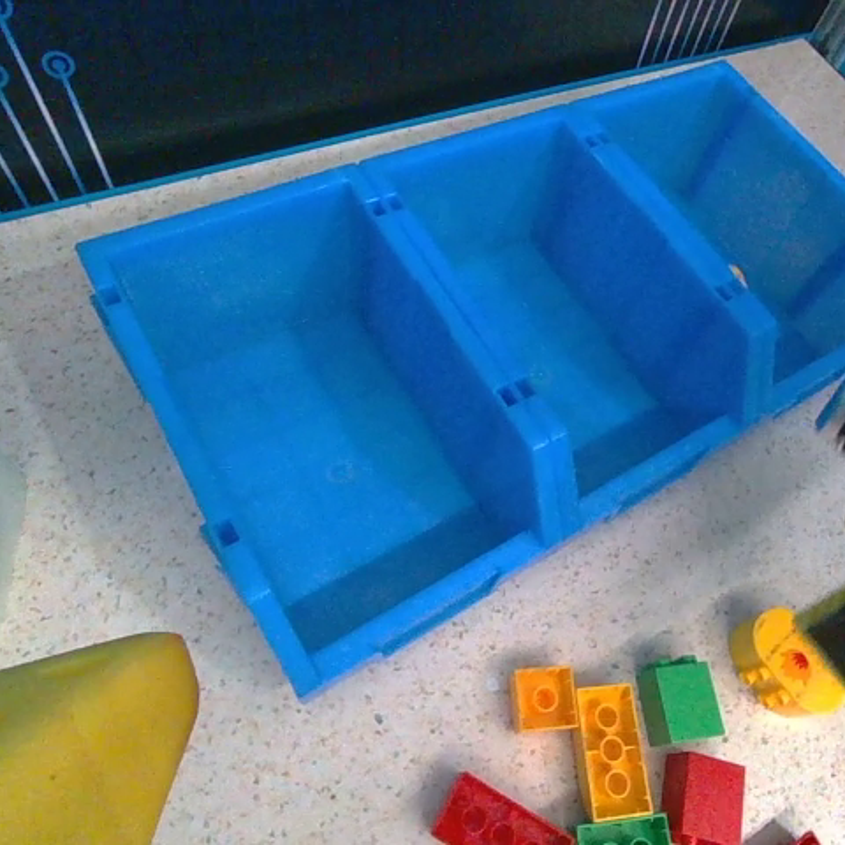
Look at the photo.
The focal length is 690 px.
To put the orange-yellow plastic brick @ (x=609, y=738) dead centre, is aiming the camera a bit more to the left the correct fix?
Answer: no
In a left-right flipped copy of this image, is the gripper to the left or right of the orange-yellow plastic brick @ (x=609, y=738)?
Answer: right
